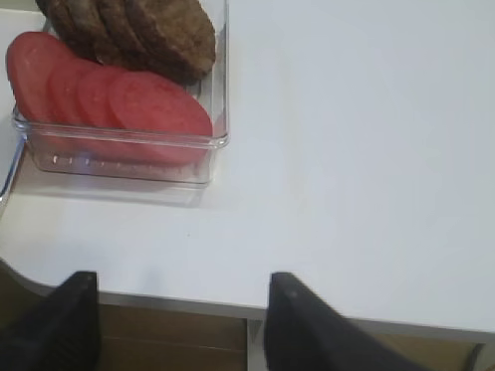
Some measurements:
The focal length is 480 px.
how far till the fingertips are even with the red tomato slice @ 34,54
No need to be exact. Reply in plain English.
Measured along the approach axis, the fingertips are short of the red tomato slice @ 34,54 by 222 mm.
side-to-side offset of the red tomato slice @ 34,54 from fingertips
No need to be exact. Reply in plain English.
With respect to the gripper tips, the lateral displacement of the red tomato slice @ 34,54 is 95 mm left.
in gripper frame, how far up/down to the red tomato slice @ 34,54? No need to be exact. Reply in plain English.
The TCP, moving up or down in the gripper's frame to center on the red tomato slice @ 34,54, needs to go 44 mm up.
